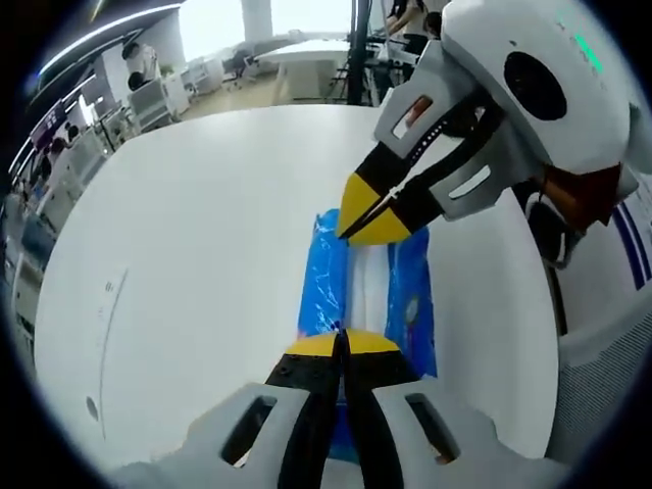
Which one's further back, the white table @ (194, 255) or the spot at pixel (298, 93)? spot at pixel (298, 93)
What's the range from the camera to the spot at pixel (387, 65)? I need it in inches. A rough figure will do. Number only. 15
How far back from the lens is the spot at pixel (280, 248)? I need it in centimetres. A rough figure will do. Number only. 22
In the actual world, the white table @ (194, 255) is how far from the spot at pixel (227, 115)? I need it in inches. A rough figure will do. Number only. 16
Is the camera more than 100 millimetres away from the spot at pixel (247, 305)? yes
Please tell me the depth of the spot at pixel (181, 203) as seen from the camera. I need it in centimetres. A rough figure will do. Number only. 26
